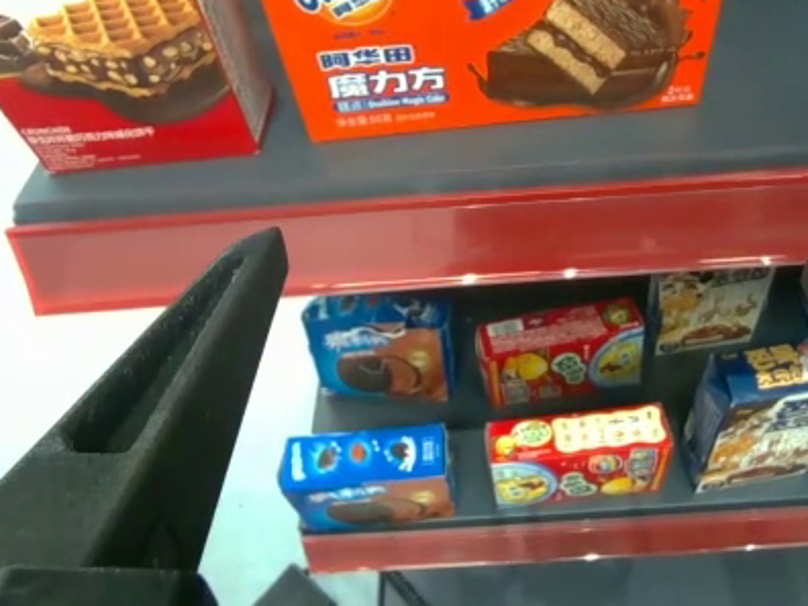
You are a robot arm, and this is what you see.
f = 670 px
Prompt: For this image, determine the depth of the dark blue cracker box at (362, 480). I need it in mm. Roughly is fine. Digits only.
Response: 500

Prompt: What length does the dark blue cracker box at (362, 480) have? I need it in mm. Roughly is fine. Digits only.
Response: 127

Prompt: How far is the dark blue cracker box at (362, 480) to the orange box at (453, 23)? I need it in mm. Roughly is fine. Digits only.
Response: 359

